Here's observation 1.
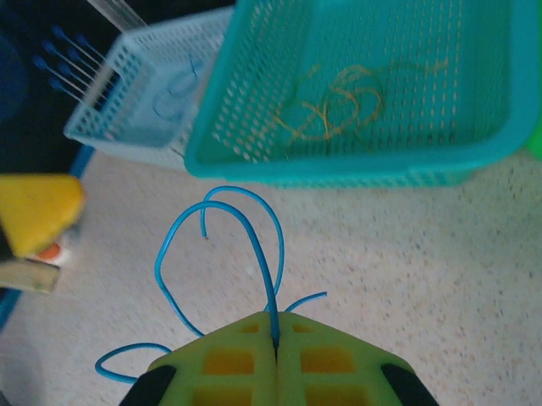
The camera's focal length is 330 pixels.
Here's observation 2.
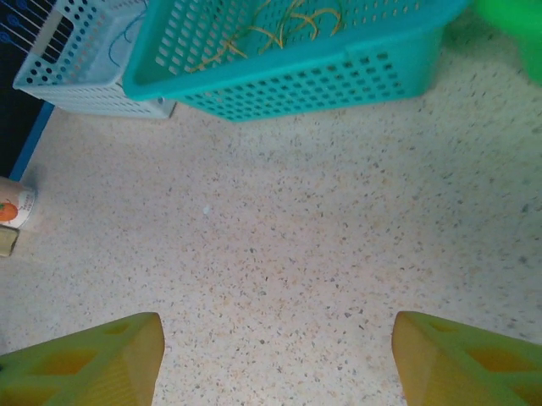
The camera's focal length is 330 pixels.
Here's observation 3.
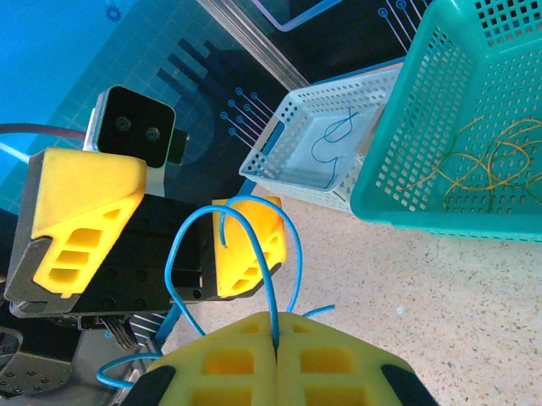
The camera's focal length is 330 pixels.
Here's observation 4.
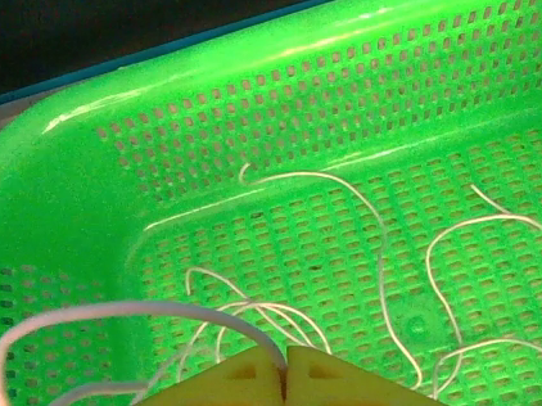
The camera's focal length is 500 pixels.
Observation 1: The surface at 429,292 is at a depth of 26 centimetres.
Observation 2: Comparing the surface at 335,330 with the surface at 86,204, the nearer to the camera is the surface at 335,330.
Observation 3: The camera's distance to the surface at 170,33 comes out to 71 centimetres.
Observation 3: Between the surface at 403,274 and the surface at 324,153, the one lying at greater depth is the surface at 324,153.
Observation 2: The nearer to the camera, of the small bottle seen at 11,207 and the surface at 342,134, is the surface at 342,134.
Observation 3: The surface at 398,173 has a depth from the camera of 38 centimetres.
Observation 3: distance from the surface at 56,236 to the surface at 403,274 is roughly 36 centimetres
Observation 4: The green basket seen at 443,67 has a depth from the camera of 25 centimetres.
